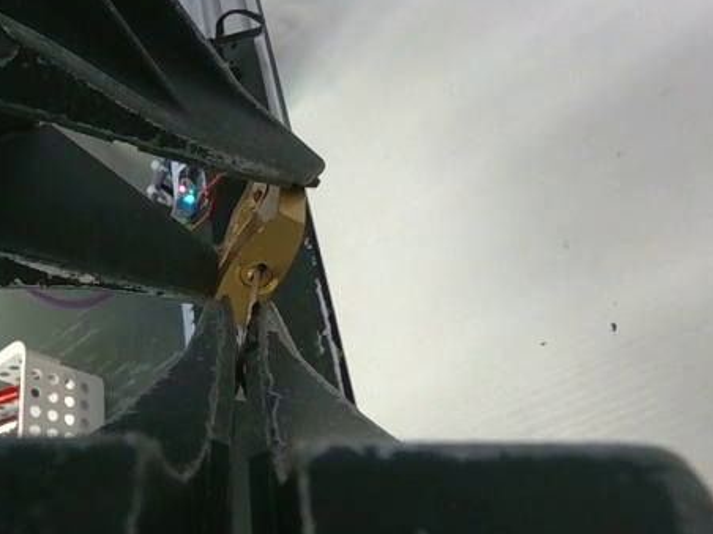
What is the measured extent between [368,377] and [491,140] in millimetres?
157

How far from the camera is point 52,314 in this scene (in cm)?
63.9

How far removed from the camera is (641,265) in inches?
13.57

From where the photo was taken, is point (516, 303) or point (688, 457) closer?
point (688, 457)

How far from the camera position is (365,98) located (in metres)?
0.488

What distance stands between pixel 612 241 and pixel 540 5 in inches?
6.39

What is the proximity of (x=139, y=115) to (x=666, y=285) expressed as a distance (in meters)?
0.275

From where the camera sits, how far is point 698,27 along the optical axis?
0.365 m

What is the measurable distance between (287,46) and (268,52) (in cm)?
1.8

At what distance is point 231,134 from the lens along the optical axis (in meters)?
0.151

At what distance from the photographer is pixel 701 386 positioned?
1.032 ft

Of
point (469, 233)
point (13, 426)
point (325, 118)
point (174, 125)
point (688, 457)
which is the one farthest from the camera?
point (13, 426)

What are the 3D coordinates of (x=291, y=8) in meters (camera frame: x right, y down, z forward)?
(-0.057, -0.223, 0.576)

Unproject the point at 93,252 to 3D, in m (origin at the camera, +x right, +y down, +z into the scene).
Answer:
(-0.065, -0.003, 0.161)

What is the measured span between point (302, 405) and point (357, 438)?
0.014m

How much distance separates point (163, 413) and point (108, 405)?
502mm

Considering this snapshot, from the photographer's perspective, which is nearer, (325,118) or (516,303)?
(516,303)

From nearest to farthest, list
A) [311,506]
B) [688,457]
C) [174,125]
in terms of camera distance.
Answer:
[311,506] → [174,125] → [688,457]

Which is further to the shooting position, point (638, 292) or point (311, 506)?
point (638, 292)

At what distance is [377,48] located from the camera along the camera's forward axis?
19.59 inches

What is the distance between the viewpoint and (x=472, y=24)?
0.452 meters

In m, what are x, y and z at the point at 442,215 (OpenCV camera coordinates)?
(0.049, -0.031, 0.418)

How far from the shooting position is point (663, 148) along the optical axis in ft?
1.167
